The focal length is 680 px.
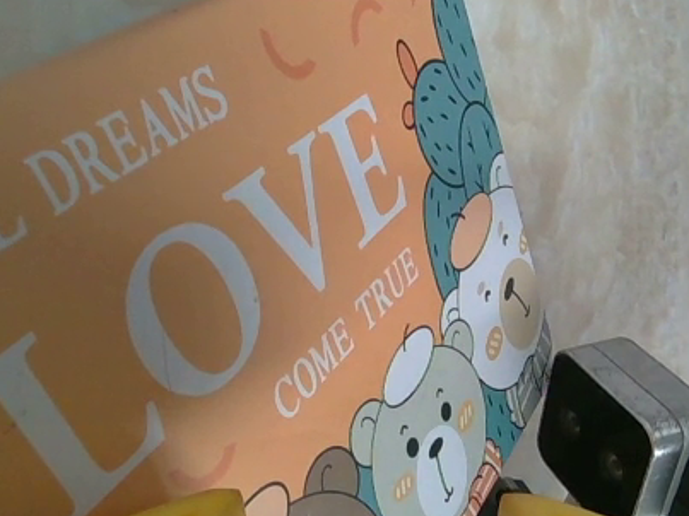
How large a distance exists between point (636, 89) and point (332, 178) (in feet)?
1.41

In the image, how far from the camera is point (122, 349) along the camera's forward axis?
8.8 centimetres

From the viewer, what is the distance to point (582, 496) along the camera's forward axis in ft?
0.61

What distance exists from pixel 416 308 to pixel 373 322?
0.047 feet

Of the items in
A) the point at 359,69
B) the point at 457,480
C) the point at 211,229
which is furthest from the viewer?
the point at 457,480

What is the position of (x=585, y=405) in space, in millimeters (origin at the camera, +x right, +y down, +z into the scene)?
(66, 41, 181)

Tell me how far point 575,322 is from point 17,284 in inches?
14.35

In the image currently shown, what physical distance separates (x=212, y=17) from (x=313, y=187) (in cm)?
3.1

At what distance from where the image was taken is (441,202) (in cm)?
14.6

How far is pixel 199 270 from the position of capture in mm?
97

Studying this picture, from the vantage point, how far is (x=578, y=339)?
1.318 ft

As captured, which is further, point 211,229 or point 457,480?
point 457,480

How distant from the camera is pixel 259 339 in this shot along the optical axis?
0.11 m

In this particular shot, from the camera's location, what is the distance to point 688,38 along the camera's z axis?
1.909 feet

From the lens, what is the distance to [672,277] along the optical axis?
561mm

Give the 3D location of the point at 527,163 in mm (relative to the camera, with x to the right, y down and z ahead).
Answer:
(93, -48, 342)

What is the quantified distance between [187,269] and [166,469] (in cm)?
2.8

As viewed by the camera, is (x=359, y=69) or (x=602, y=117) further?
(x=602, y=117)

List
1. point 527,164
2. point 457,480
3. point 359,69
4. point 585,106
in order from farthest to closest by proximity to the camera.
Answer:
point 585,106, point 527,164, point 457,480, point 359,69

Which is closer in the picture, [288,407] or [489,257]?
[288,407]

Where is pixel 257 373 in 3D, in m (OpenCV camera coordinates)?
(-0.014, 0.018, 0.106)

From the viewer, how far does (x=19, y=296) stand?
0.08 meters

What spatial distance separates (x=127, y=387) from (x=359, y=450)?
52 millimetres
